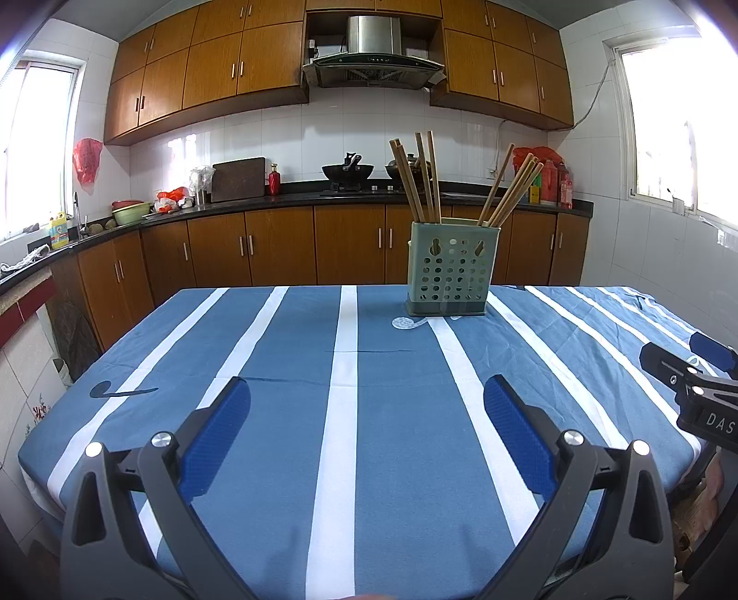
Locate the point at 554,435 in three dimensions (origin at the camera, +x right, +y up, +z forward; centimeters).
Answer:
(5.8, -4.2, 6.8)

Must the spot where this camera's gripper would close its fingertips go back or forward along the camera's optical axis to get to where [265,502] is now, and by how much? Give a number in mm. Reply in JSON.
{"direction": "forward", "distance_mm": 23}

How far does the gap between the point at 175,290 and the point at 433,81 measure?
219.8cm

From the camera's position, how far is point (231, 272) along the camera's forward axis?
4.903ft

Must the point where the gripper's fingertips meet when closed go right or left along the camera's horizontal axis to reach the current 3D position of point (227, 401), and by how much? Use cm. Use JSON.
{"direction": "left", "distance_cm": 5.3}

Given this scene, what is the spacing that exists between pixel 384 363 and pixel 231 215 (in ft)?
4.625

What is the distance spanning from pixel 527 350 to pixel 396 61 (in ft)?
5.639

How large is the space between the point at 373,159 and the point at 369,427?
77.58 inches

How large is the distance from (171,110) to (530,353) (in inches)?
86.67

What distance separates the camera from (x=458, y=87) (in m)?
1.364

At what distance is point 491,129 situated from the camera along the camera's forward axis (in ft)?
5.921

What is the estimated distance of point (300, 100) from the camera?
156.5 centimetres

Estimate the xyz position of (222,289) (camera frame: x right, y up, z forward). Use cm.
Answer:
(-30.3, 2.5, 53.3)

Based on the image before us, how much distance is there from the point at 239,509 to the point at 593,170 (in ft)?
7.947

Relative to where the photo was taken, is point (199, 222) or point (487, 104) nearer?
point (199, 222)

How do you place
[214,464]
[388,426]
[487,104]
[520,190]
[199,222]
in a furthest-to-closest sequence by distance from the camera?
[487,104], [199,222], [520,190], [388,426], [214,464]

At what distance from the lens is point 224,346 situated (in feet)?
1.118

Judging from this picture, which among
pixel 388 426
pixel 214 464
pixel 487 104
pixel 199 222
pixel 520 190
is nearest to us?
pixel 214 464

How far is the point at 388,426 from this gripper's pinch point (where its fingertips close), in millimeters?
126

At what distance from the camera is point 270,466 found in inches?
7.28

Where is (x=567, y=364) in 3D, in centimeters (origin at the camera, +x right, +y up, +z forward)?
(26.0, -8.2, 29.7)

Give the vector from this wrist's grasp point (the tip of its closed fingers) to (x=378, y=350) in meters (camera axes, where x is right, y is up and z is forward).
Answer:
(0.013, -0.025, 0.215)

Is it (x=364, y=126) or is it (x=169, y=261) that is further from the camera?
(x=364, y=126)

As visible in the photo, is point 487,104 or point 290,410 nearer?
point 290,410

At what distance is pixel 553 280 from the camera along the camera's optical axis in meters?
1.712

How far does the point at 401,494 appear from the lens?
0.549ft

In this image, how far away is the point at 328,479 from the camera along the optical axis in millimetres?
178
